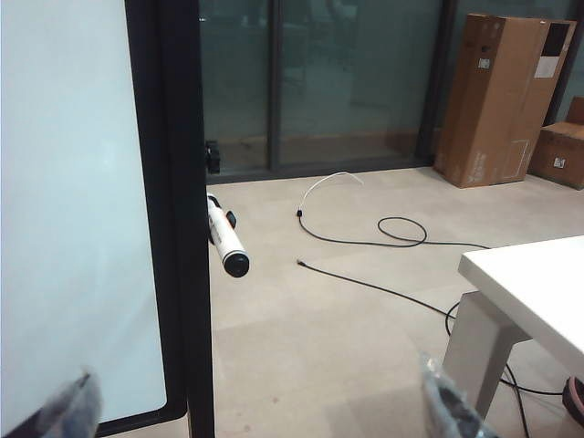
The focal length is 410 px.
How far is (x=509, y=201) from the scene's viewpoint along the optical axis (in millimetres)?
2416

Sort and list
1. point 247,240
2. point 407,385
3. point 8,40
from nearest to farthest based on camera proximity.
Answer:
point 8,40 → point 407,385 → point 247,240

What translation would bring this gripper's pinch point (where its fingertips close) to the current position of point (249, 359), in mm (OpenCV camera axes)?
(-135, 391, 1155)

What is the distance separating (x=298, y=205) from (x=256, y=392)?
4.005 ft

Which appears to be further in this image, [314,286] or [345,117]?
[345,117]

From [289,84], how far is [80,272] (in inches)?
82.51

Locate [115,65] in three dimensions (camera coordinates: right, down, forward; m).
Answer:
(-0.098, -0.083, 0.226)

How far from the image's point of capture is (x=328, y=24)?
7.025ft

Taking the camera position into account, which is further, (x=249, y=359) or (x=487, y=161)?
(x=487, y=161)

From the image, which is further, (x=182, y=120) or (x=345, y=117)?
(x=345, y=117)

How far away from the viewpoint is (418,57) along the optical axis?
236.1 cm

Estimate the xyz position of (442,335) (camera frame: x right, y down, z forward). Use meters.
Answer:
(0.487, 0.396, 1.400)

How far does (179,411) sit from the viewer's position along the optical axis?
1.159 ft

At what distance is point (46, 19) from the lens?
207mm

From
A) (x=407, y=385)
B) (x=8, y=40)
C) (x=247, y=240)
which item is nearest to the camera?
(x=8, y=40)

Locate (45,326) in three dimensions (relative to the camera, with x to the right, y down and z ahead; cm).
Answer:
(-17.0, 7.3, 28.1)

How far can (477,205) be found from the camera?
2.344m

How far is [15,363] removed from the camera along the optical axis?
11.24 inches

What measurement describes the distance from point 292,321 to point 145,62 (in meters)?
1.267

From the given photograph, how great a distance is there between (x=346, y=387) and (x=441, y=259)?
0.869m

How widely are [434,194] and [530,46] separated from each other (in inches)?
34.61

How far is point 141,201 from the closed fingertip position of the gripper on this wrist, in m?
0.196

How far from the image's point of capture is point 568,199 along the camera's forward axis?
2498 millimetres

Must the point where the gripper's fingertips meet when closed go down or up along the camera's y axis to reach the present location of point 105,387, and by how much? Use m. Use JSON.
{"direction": "down", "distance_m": 0.093}

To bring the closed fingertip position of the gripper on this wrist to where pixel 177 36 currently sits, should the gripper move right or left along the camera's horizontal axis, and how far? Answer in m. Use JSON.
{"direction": "left", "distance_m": 0.053}

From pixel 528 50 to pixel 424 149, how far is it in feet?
2.529

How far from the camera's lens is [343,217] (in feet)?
7.008
